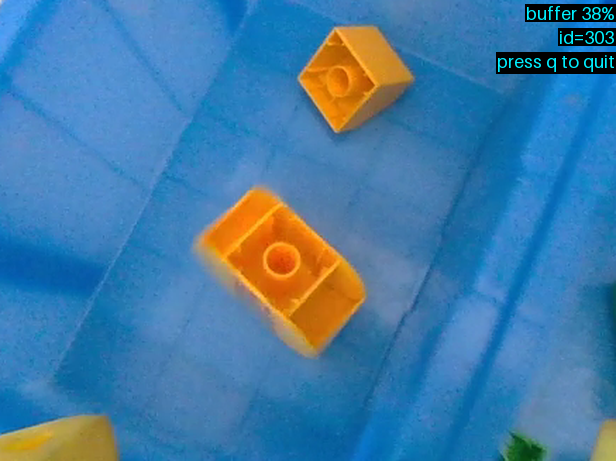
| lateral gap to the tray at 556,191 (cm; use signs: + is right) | 4.9 |
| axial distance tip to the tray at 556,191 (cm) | 5.9 |
